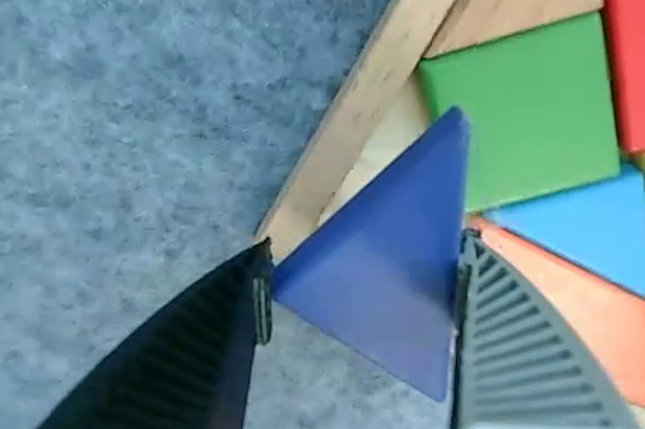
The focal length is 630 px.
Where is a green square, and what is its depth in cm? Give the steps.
Location: (533, 93)
Edges: (507, 37), (548, 192)
Size in pixels = √((548 - 507)² + (192 - 37)²) = 160 px
Actual size ≈ 3.4 cm
Distance = focal length × actual size / size in pixels = 630 × 3.4 / 160 = 13.4 cm
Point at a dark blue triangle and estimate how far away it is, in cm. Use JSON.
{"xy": [370, 278], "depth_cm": 11.5}
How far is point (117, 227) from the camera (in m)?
0.149
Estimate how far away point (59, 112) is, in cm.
13.9
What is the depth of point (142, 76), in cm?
13.5
